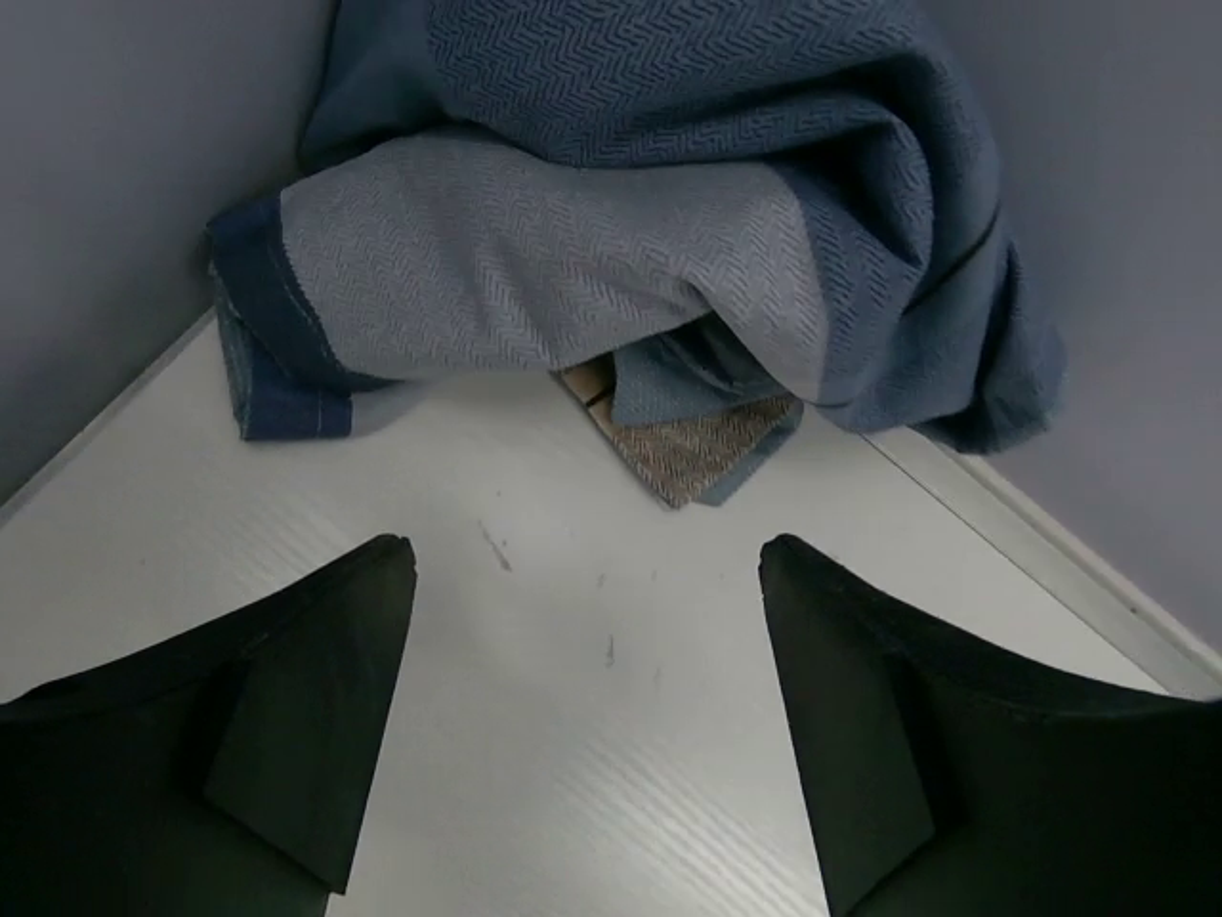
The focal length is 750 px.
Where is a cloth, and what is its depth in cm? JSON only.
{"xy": [739, 199], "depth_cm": 19.0}
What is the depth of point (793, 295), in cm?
18.9
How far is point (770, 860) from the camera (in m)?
0.261
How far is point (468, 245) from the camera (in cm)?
20.9
